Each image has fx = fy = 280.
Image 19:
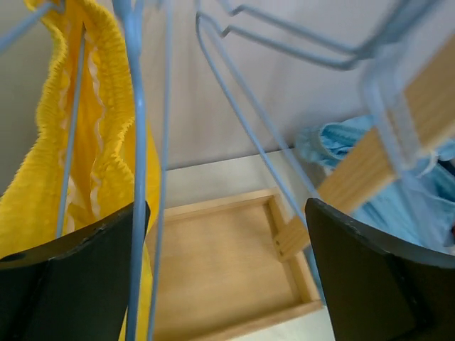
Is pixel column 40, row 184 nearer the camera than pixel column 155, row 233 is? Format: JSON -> {"estimate": true}
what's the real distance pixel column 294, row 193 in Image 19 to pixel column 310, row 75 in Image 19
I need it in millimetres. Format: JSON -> {"estimate_mm": 265}
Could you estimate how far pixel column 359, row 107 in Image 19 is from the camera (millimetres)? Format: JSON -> {"estimate_mm": 645}
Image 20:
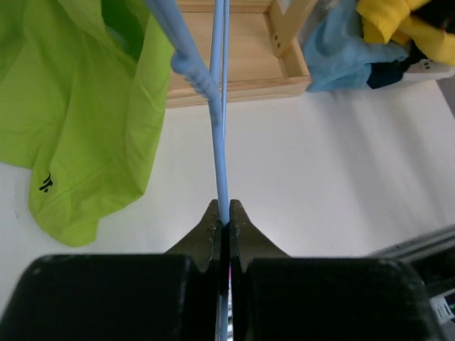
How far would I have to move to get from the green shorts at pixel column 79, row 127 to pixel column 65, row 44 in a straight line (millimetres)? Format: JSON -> {"estimate_mm": 115}
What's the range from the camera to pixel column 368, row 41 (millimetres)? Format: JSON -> {"estimate_mm": 503}
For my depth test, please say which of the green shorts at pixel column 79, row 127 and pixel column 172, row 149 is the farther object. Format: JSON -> {"estimate": "pixel column 172, row 149"}
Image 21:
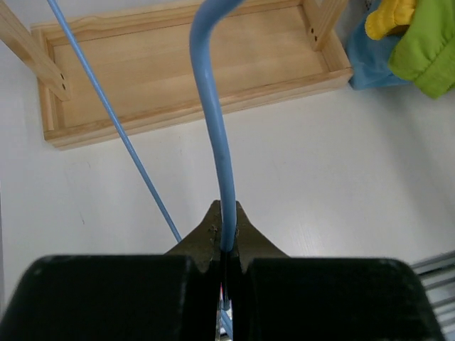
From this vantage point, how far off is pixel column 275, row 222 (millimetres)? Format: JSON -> {"estimate_mm": 495}
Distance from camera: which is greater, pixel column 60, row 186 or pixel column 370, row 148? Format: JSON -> {"estimate": "pixel column 370, row 148"}
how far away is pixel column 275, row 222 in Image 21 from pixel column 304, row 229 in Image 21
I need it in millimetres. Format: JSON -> {"estimate_mm": 54}
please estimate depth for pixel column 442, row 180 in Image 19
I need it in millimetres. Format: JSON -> {"estimate_mm": 509}
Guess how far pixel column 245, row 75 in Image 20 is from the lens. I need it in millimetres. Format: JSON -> {"estimate_mm": 578}
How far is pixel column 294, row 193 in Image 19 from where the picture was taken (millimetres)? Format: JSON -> {"estimate_mm": 643}
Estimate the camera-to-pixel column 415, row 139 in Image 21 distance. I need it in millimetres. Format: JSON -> {"estimate_mm": 560}
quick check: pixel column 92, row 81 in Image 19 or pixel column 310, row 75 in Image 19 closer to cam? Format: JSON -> {"estimate": "pixel column 92, row 81 in Image 19"}
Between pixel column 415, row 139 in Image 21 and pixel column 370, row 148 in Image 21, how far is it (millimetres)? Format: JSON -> {"estimate_mm": 103}
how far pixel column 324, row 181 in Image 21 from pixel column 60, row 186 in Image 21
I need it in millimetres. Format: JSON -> {"estimate_mm": 470}
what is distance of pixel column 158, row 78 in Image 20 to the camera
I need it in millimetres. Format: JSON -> {"estimate_mm": 239}
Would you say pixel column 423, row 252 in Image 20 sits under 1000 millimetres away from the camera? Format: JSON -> {"estimate": true}
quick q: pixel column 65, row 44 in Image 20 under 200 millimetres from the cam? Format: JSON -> {"estimate": false}
